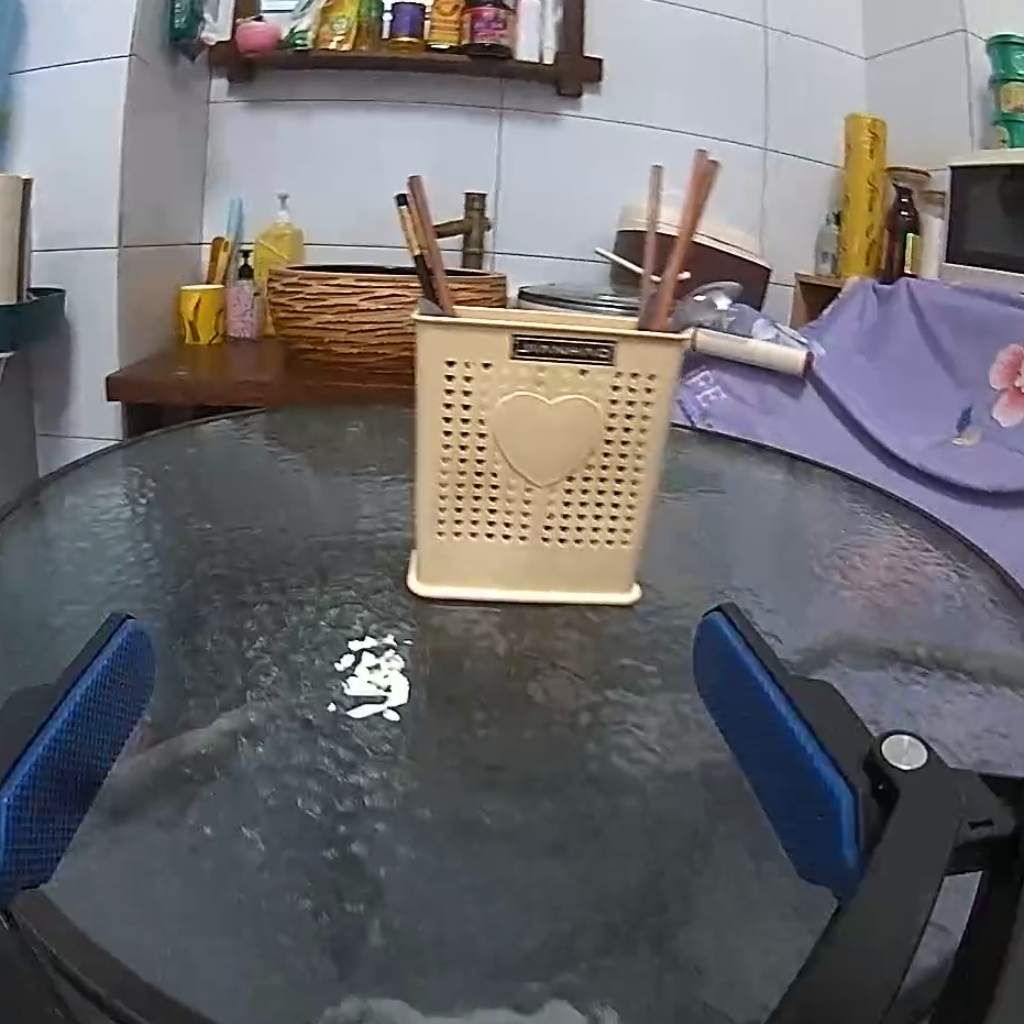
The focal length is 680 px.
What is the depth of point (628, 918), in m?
0.165
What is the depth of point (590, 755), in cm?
24.7
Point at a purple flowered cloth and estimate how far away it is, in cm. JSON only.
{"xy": [973, 441], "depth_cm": 69.2}
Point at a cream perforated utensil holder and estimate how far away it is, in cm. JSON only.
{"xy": [539, 411], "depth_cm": 33.6}
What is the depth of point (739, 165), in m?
1.277
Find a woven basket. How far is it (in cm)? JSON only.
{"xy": [331, 312], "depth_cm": 93.0}
